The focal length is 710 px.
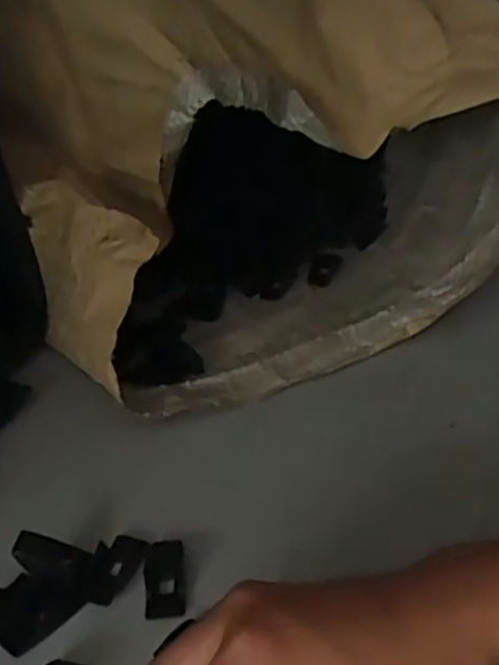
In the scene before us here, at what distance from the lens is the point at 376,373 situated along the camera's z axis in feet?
1.494

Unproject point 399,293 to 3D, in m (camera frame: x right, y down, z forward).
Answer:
(0.105, -0.027, 0.501)

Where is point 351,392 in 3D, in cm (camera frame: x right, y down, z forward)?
(6.3, 3.8, 44.2)

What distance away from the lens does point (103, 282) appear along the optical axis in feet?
1.371

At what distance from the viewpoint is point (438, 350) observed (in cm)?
46.0

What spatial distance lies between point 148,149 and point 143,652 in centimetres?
29.5

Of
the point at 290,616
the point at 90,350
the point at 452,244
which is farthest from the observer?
the point at 452,244

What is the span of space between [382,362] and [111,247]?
18.5 centimetres

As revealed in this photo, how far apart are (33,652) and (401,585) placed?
0.556ft

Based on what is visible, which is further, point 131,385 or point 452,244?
point 452,244

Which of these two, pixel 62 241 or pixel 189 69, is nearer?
pixel 189 69

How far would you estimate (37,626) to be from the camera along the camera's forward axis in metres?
0.321

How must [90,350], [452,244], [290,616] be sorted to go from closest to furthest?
[290,616] < [90,350] < [452,244]

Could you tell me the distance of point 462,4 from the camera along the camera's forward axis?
18.72 inches

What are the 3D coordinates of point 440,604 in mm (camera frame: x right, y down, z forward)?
(66, 94, 242)

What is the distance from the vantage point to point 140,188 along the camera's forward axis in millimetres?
485

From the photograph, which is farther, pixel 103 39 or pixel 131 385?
pixel 131 385

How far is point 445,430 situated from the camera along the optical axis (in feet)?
1.361

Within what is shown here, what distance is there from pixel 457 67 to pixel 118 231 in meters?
0.234

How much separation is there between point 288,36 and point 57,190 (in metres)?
0.174

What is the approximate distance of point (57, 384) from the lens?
462mm

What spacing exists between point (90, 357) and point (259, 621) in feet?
0.736

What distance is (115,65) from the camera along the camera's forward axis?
1.343 feet
